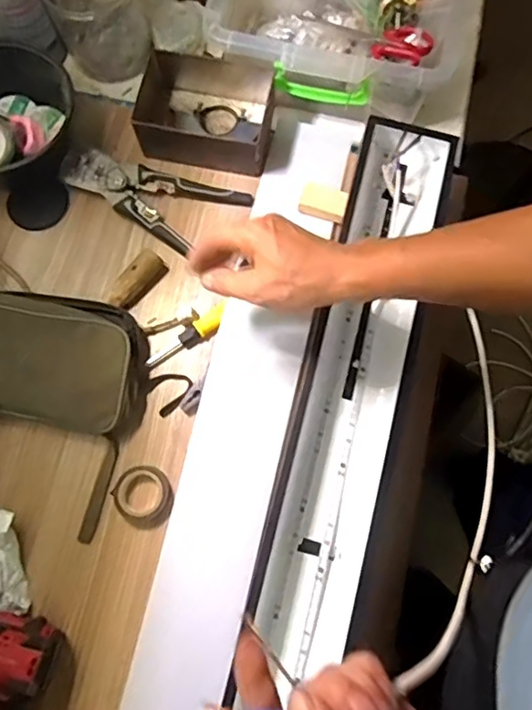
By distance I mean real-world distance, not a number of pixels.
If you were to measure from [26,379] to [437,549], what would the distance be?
0.923m

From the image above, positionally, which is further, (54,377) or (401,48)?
(401,48)

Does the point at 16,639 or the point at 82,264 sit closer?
the point at 16,639

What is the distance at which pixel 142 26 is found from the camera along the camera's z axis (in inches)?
27.76

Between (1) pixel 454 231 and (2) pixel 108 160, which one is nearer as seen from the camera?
(1) pixel 454 231

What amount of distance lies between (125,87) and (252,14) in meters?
0.195

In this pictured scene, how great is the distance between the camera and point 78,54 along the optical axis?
2.352 ft

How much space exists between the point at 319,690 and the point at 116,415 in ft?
1.162

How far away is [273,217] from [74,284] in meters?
0.297

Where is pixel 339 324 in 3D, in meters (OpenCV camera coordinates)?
(0.077, -0.033, 0.595)

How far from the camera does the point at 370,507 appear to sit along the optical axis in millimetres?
558

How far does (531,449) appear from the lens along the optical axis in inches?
50.69

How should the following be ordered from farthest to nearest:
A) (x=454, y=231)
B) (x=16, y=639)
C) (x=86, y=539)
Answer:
(x=86, y=539), (x=16, y=639), (x=454, y=231)

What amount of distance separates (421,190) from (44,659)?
23.62 inches

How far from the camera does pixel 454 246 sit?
39.2 cm

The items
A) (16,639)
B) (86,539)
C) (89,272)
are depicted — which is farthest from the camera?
(89,272)

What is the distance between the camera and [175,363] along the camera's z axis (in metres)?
0.625

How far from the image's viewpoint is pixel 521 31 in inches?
59.15

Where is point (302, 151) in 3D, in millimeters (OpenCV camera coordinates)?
(44, -245, 672)

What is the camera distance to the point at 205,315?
0.619 metres

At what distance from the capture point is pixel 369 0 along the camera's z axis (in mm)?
662

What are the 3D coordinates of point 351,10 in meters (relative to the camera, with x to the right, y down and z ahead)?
(0.107, -0.431, 0.688)

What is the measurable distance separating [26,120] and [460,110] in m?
0.518
